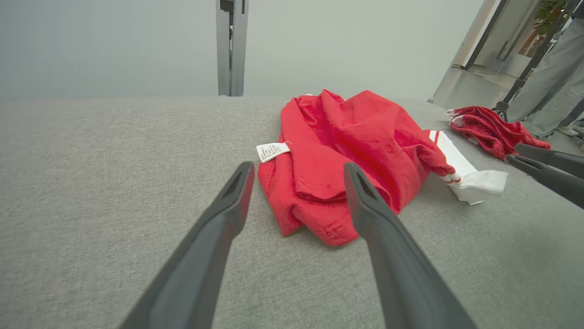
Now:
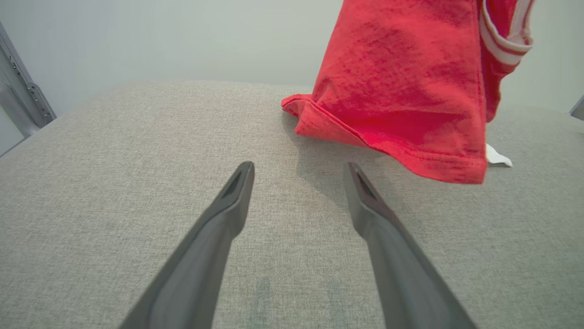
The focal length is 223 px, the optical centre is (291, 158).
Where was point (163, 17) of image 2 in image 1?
out of view
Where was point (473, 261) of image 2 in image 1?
[333, 315]
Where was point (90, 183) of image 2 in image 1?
out of view
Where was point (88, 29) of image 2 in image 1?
out of view
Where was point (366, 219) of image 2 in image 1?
on the gripper
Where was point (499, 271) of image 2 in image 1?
[362, 319]
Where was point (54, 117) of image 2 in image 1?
out of view
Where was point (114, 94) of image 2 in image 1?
out of view
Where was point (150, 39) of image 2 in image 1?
out of view
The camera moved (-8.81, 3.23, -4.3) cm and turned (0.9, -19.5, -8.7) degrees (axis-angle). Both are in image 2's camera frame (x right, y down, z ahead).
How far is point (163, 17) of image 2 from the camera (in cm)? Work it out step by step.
In image 1: out of view, so can't triangulate
Depth by eye: about 58.6 cm
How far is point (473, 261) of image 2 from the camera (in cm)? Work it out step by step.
In image 1: (333, 315)
Lens distortion: too large to triangulate
Depth by eye: about 17.5 cm
